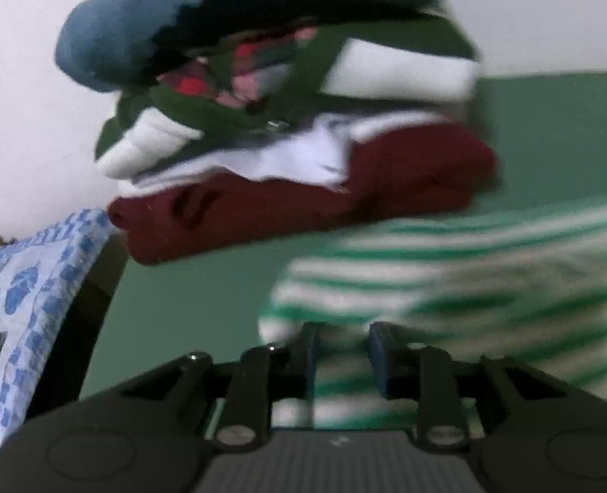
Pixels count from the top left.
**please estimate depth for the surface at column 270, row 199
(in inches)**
8.2 inches

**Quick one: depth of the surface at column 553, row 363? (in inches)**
5.0 inches

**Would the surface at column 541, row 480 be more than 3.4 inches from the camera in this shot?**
No

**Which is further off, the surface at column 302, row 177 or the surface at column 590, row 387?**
The surface at column 302, row 177

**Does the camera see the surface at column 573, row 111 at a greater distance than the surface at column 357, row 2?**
Yes

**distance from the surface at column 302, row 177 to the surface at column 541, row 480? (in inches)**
7.1 inches

